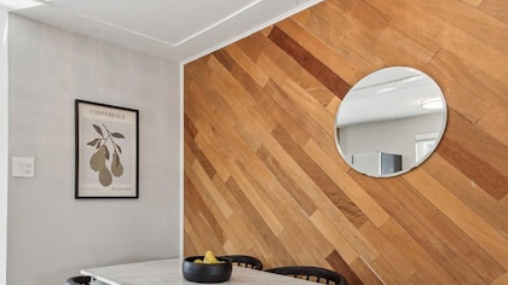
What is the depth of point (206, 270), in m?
1.882
